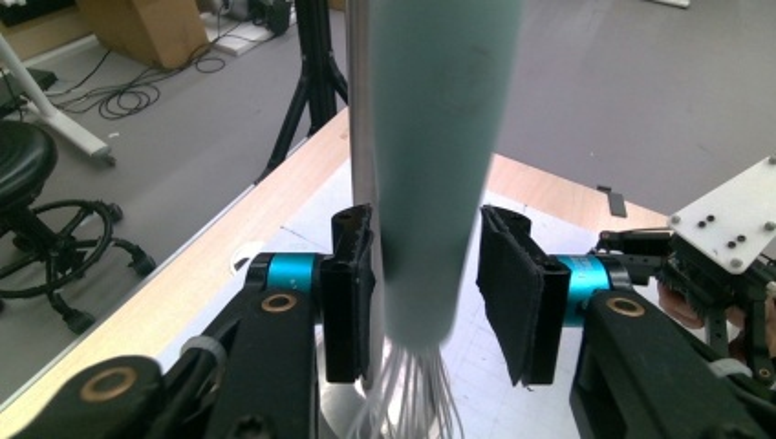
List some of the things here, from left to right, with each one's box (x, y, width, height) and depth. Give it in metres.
1. black stool: [0, 121, 156, 212]; 1.030 m
2. black cable: [55, 44, 170, 77]; 1.692 m
3. cardboard box: [77, 0, 132, 70]; 1.741 m
4. black tripod: [256, 0, 92, 183]; 1.336 m

